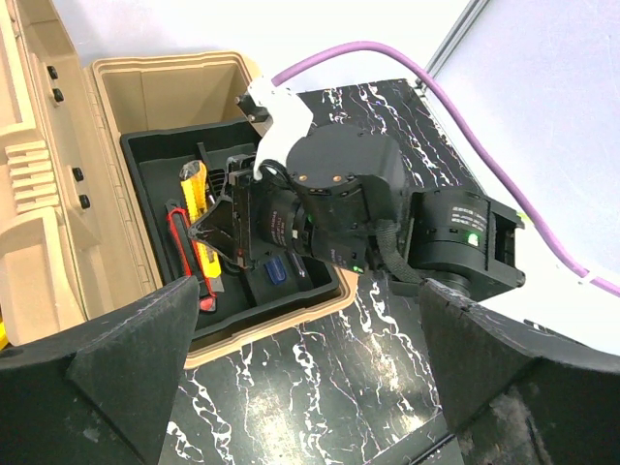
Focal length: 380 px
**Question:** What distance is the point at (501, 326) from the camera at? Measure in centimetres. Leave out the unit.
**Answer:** 9.2

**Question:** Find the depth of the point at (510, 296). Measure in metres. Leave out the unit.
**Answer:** 0.727

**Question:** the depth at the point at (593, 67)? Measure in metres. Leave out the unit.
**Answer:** 0.696

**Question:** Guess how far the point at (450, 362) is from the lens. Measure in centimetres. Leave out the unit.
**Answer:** 11.3

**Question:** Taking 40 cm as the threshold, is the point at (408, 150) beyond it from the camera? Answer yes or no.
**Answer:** Yes

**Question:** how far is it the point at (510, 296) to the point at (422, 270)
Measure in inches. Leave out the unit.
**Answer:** 22.1

